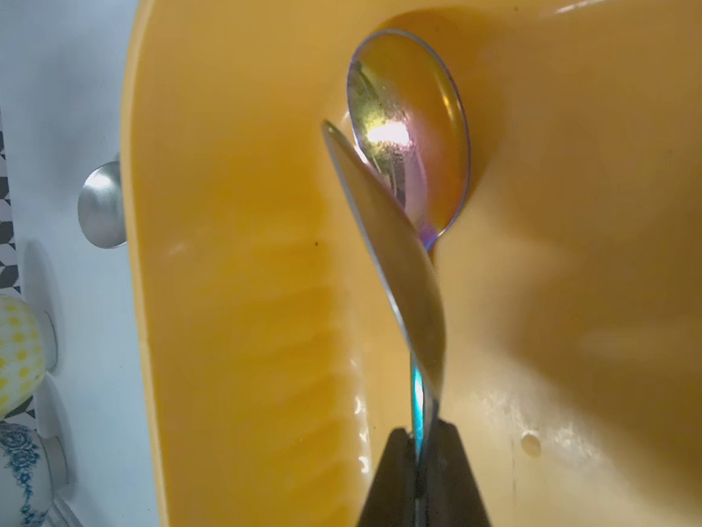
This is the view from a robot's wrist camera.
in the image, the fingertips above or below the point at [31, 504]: Above.
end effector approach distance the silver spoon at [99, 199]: 18.9 centimetres.
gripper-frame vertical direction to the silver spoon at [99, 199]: Down.
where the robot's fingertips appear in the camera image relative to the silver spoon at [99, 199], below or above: Below.
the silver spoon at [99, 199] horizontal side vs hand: Left.
